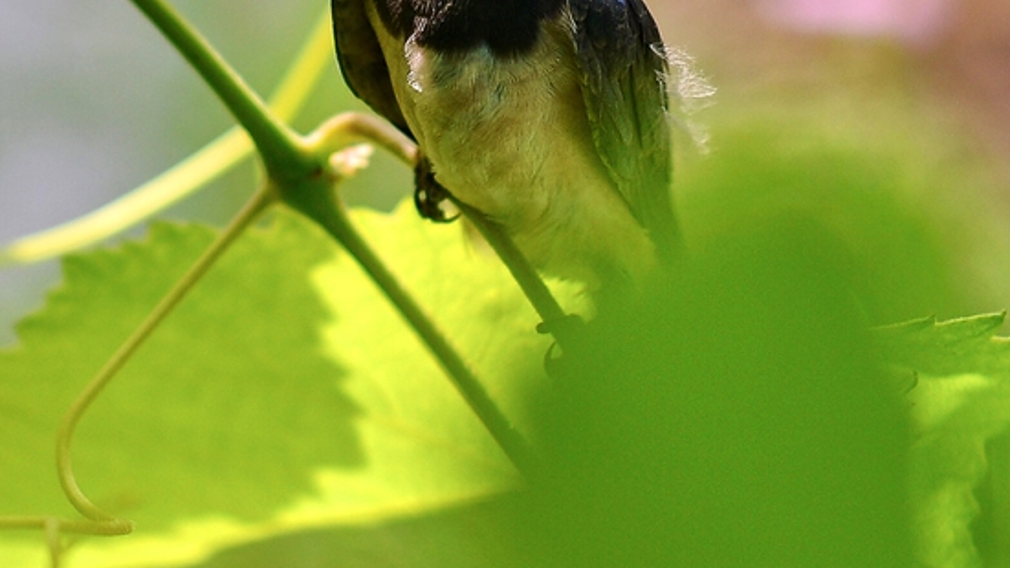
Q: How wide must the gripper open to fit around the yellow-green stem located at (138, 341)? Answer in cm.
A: 0.2 cm.
